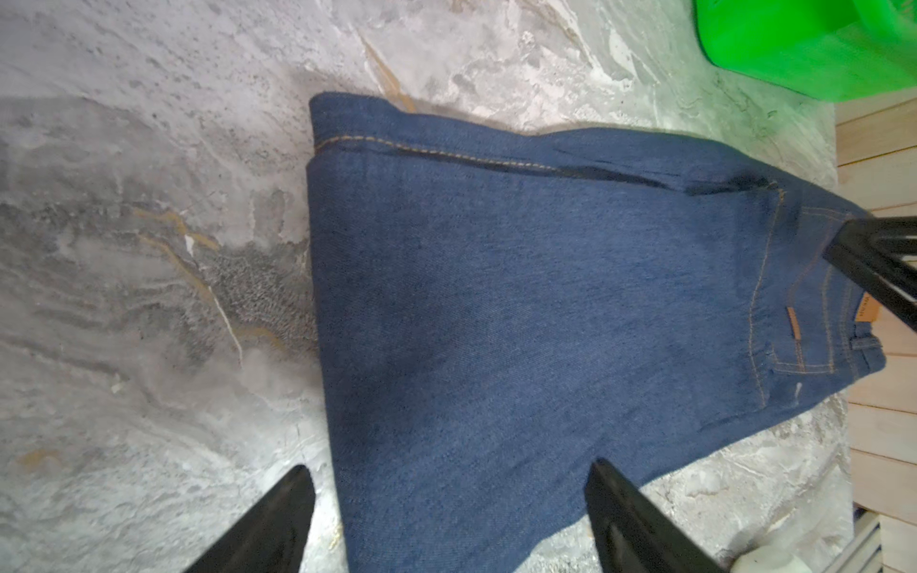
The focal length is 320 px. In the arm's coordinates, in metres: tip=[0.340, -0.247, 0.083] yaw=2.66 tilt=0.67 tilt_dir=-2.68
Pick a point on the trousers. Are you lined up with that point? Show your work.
Trousers: pixel (581, 295)
Spot straight below the gripper: (394, 426)
Error right in the picture ≈ 0.103 m
Error up in the picture ≈ 0.056 m
Picture right, in the arm's axes = (cos(yaw), sin(yaw)) = (cos(2.66), sin(2.66)) = (-0.886, 0.463)
Picture up, in the arm's axes = (-sin(yaw), cos(yaw)) = (-0.463, -0.886)
Move = error right × picture right + error up × picture up = 0.103 × (-0.886, 0.463) + 0.056 × (-0.463, -0.886) = (-0.117, -0.002) m
Target = tip + move = (0.340, -0.247) + (-0.117, -0.002) = (0.223, -0.249) m
Length of the move = √((-0.117)² + (-0.002)²) = 0.117 m
Lined up (within 0.02 m)? 0.117 ≥ 0.02, so no
